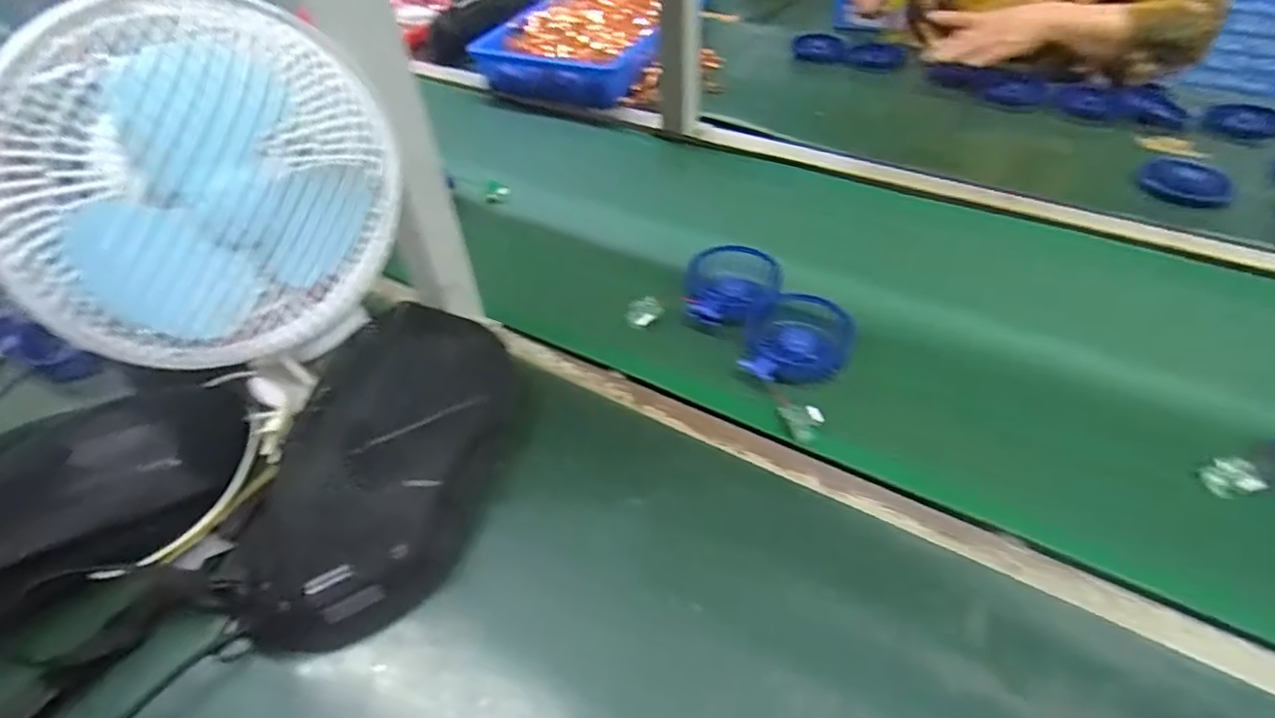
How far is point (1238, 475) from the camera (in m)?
0.44
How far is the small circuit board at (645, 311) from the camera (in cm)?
58.7
